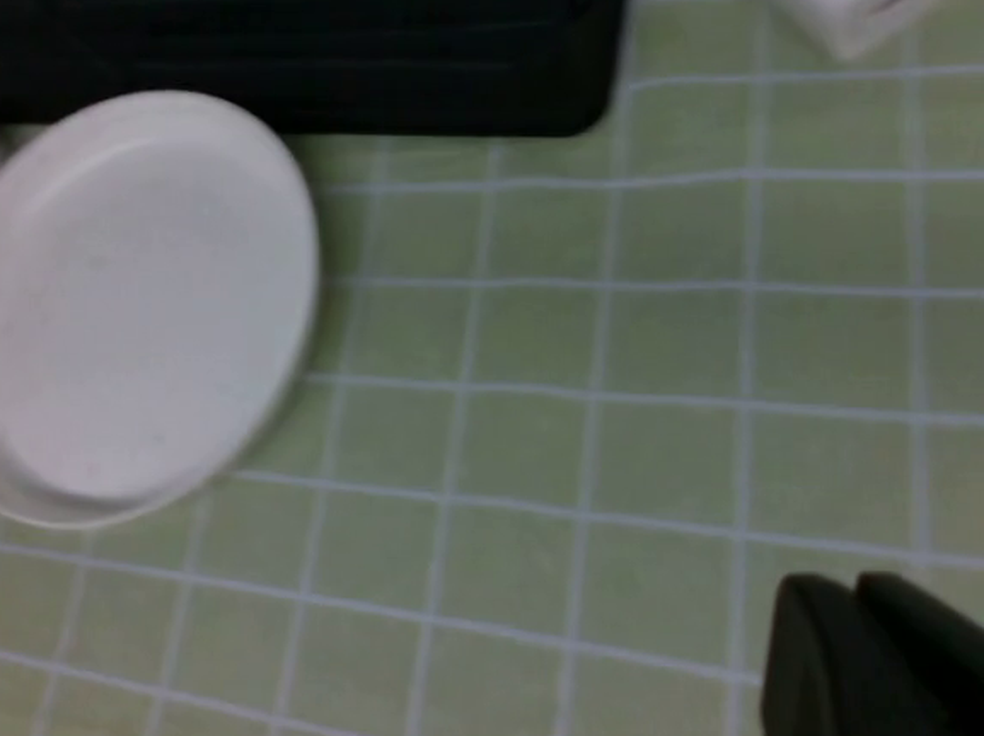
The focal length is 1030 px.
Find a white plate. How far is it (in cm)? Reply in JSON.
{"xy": [125, 297], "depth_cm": 43.2}
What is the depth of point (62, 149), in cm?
44.7
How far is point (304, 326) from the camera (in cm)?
38.2
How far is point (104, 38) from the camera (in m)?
0.438
